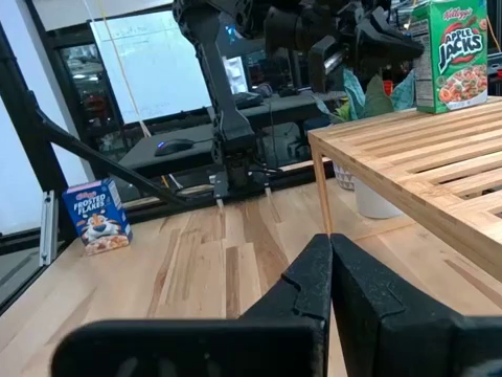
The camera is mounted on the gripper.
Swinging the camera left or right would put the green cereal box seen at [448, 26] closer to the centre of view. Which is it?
right
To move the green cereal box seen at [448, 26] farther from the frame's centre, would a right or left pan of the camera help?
left
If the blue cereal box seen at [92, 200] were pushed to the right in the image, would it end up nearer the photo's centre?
yes
